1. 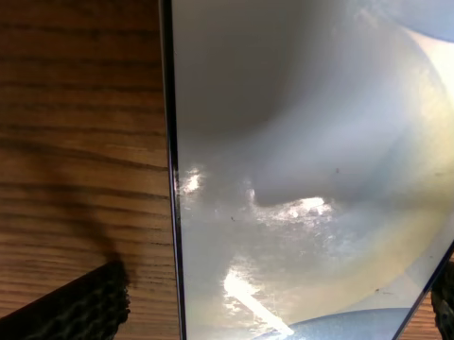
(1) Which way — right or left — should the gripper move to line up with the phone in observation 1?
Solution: Right.
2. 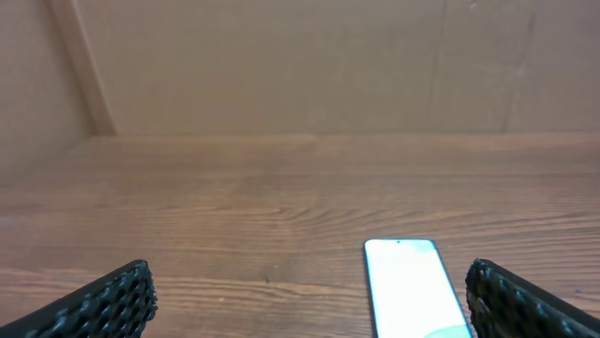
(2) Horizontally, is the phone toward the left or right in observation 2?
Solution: Right.
